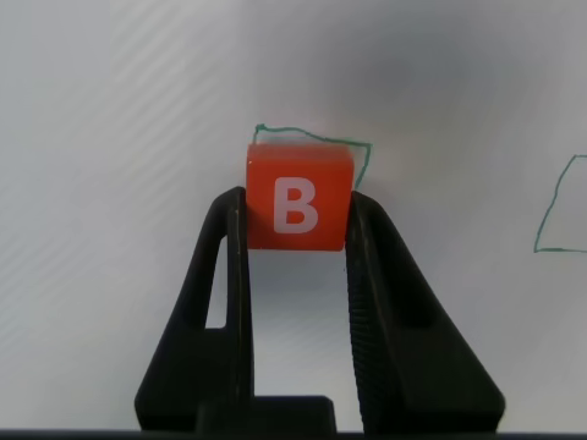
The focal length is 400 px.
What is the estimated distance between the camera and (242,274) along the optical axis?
94 millimetres

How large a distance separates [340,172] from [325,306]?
7.6cm

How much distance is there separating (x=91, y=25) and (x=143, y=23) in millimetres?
16

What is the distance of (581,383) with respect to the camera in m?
0.199

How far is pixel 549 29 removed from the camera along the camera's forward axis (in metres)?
0.125

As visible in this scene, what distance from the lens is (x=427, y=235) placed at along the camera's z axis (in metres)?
0.156

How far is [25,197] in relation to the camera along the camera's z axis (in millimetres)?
139

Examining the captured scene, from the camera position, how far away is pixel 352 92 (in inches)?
5.09

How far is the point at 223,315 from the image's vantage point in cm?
17.0

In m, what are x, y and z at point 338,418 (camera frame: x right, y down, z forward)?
(0.023, 0.102, 0.205)

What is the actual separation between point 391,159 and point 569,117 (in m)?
0.058

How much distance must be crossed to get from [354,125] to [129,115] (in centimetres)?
7.6

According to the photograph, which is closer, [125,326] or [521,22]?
[521,22]

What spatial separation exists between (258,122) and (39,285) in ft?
0.380

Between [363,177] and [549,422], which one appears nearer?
[363,177]

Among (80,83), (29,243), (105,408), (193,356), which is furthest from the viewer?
(105,408)

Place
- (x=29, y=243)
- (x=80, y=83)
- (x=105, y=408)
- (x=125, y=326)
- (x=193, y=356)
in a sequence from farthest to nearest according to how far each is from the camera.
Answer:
(x=105, y=408) → (x=125, y=326) → (x=29, y=243) → (x=80, y=83) → (x=193, y=356)

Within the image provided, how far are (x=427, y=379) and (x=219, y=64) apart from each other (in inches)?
4.09

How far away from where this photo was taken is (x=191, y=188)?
5.58 inches

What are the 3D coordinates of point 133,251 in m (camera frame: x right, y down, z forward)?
(-0.064, 0.012, 0.152)

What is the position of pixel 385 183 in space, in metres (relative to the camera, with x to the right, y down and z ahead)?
(0.033, -0.013, 0.145)

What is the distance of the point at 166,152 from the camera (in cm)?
13.5
